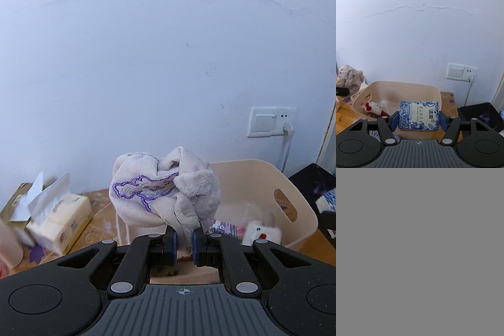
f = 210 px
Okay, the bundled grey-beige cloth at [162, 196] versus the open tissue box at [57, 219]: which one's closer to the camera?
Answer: The bundled grey-beige cloth.
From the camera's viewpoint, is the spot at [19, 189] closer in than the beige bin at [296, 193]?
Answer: No.
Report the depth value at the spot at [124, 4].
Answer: 11.9 inches.
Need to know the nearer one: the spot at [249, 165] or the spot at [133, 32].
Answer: The spot at [133, 32].
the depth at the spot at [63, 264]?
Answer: 2.9 inches.
